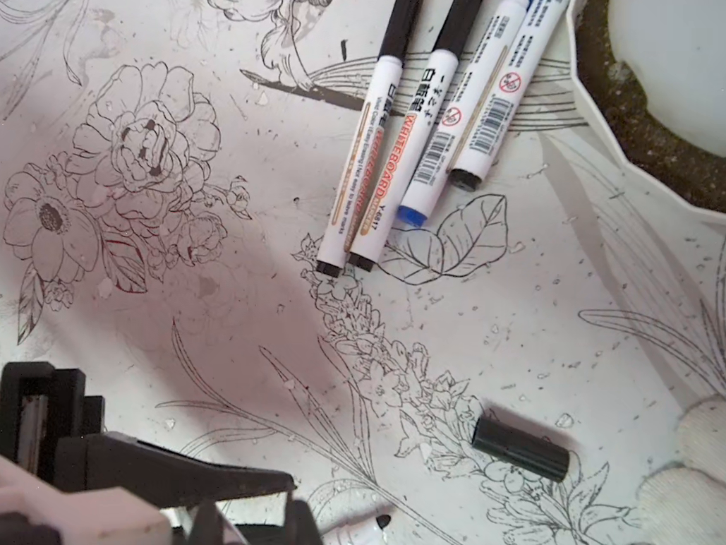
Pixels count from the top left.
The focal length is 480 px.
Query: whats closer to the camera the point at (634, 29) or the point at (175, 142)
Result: the point at (634, 29)
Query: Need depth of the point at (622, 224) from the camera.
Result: 23.1 cm
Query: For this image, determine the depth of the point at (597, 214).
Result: 23.3 cm
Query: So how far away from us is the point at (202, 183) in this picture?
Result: 26.3 cm
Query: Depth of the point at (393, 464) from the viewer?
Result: 23.4 cm
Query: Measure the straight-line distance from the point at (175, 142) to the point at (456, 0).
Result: 16.4 cm
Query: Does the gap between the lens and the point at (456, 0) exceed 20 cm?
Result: yes
